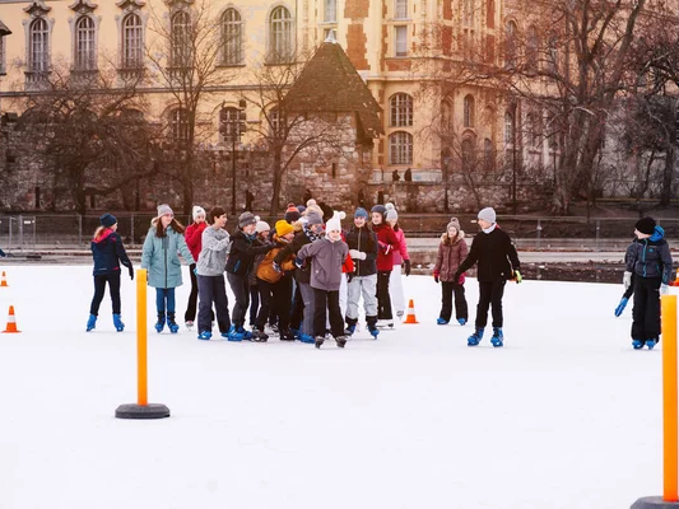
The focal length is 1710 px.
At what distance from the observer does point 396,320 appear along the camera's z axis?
80.3ft

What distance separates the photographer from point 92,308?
2214 cm

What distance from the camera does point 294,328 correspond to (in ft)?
69.5

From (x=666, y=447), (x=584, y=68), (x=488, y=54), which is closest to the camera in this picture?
(x=666, y=447)

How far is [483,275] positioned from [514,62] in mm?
45584

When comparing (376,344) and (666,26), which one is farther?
(666,26)

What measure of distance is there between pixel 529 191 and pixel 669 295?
220 ft

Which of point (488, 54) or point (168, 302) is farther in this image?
point (488, 54)

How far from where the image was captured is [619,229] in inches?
2371

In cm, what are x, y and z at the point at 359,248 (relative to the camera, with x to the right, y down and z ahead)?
(25, -7, 2125)

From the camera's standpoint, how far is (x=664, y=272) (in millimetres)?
19363

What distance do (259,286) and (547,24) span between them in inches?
1776

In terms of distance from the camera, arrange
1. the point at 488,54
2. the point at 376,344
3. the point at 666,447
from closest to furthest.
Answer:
the point at 666,447 → the point at 376,344 → the point at 488,54

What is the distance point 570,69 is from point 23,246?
2368cm

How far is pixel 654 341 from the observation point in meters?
19.2

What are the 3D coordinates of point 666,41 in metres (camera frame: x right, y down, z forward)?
(11.94, -7.78, 62.43)

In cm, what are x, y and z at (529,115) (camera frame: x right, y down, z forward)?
(735, -540, 6629)

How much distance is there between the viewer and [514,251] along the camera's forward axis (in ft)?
65.1

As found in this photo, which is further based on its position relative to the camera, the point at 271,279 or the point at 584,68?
the point at 584,68

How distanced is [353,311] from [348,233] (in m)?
0.97

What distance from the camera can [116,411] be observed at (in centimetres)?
1309

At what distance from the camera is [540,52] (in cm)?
6435

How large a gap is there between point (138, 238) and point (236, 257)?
45475 mm
